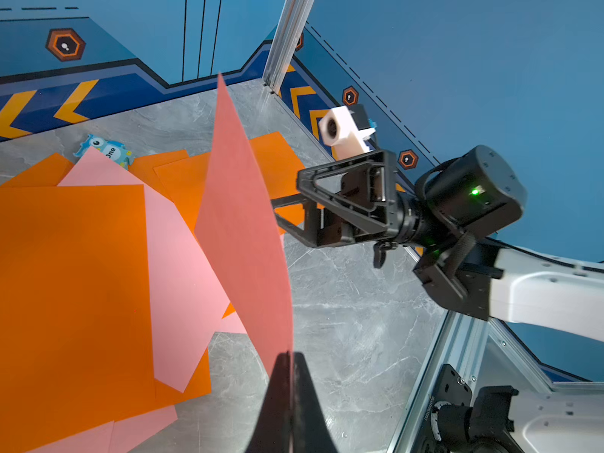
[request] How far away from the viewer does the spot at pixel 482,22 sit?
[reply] 16.5 in
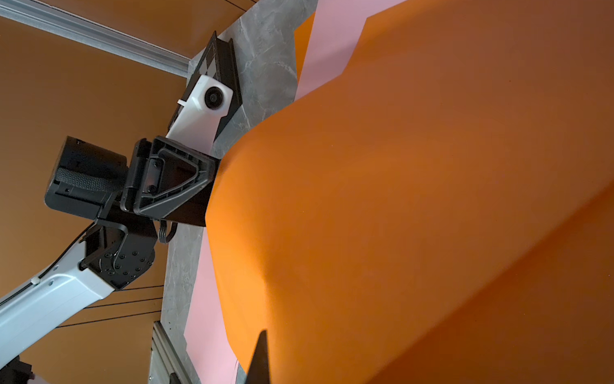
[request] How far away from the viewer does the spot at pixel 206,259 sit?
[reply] 21.5 in
